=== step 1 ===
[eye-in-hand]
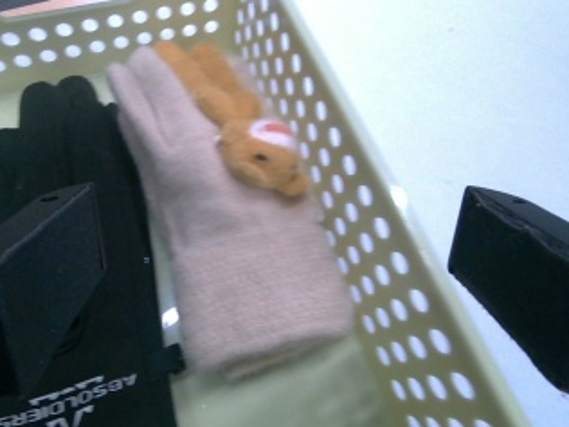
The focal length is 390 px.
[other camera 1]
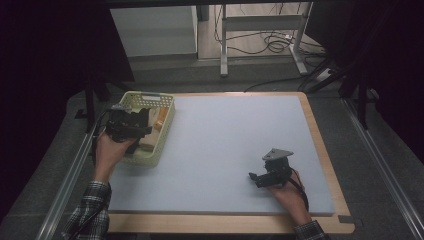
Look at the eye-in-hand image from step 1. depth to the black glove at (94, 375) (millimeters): 157
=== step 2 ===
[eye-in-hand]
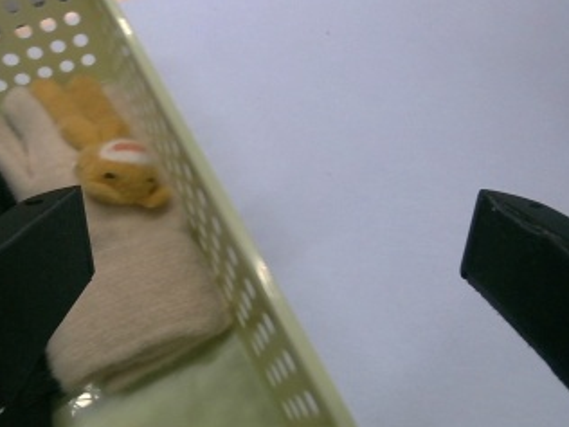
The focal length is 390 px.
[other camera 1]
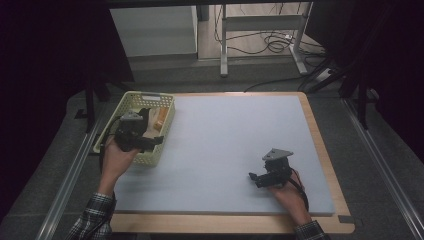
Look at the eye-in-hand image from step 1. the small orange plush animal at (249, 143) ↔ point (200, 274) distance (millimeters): 62
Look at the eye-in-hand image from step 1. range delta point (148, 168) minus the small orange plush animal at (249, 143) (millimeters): 31
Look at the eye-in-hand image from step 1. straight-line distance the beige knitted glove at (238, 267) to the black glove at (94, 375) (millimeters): 75
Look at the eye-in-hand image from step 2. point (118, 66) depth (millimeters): 244
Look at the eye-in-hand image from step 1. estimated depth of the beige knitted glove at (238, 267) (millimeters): 167
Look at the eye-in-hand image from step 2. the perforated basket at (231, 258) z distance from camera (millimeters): 160
